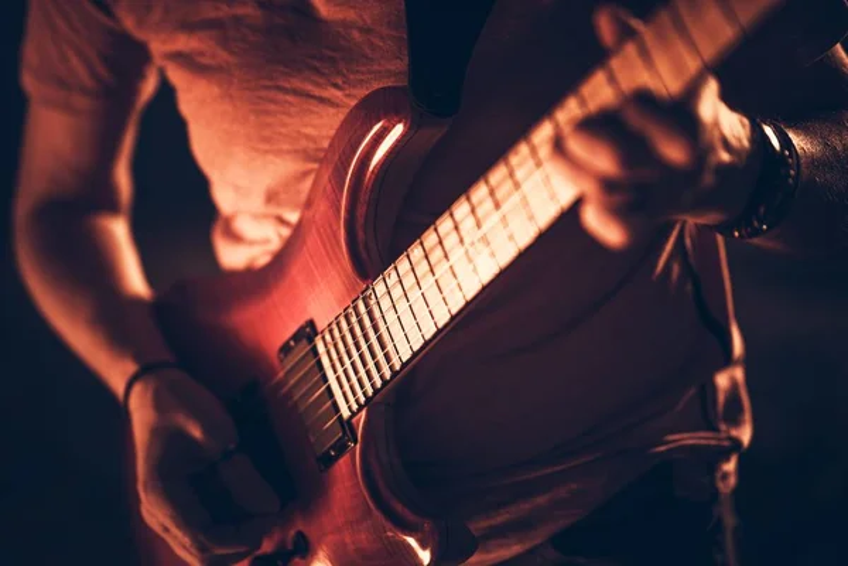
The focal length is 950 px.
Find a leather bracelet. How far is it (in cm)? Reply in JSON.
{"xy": [768, 186], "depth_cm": 59.3}
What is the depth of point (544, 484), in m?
0.762
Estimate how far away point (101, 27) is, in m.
0.844
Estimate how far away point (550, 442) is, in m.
0.754
